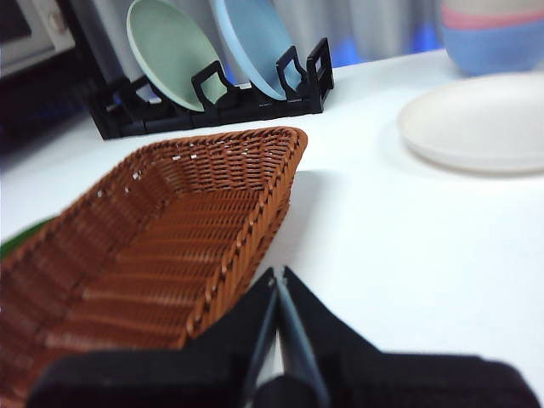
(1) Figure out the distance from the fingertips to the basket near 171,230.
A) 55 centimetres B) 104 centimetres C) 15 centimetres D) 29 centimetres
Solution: D) 29 centimetres
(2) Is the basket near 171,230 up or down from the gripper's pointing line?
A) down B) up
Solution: A) down
